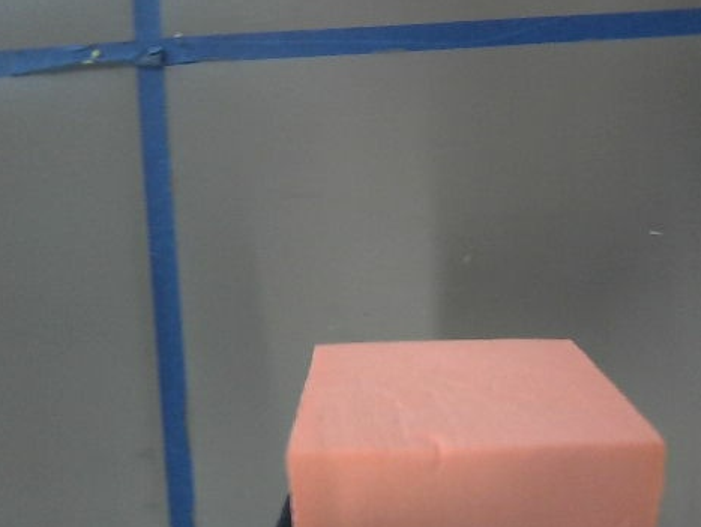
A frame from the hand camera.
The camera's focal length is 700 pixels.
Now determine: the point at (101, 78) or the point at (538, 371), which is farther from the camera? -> point at (101, 78)
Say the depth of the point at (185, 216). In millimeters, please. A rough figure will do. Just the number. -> 266
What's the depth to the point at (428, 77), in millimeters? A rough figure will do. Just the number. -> 263
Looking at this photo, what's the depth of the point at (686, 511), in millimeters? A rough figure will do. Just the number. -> 255
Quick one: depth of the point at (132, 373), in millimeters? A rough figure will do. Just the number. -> 266
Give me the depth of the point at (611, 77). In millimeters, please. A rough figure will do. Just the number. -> 259
